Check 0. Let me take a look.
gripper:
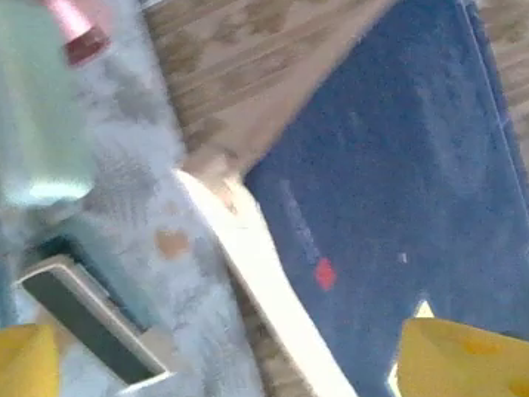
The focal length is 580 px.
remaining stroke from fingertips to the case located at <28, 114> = 12.1 in
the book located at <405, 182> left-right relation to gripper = right
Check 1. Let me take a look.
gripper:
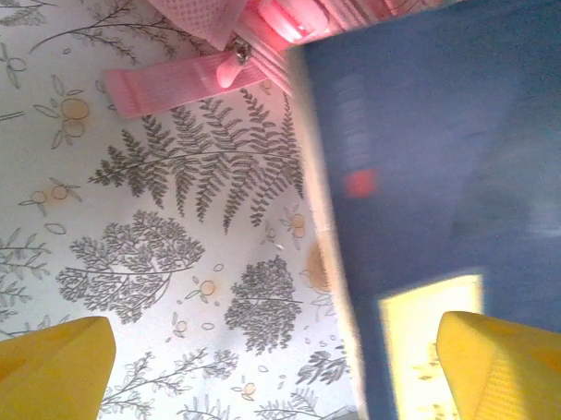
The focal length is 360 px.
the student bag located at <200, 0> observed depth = 6.7 in
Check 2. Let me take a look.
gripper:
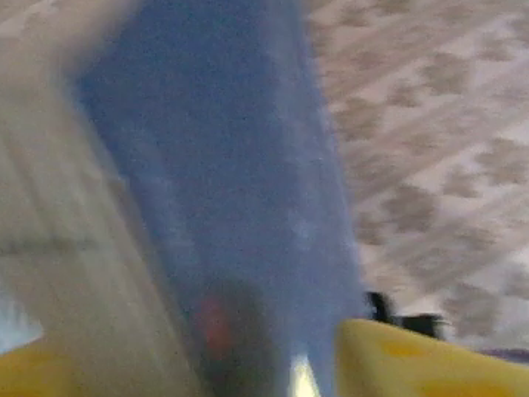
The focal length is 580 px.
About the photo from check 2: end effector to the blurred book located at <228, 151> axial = 0.3 in
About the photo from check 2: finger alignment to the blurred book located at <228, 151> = 0.0 in left and 1.2 in up
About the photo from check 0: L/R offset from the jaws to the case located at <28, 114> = 5.5 in left
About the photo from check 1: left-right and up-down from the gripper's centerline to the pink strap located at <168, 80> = 2.4 in left and 1.7 in up
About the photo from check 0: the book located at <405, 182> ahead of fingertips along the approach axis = 2.9 in
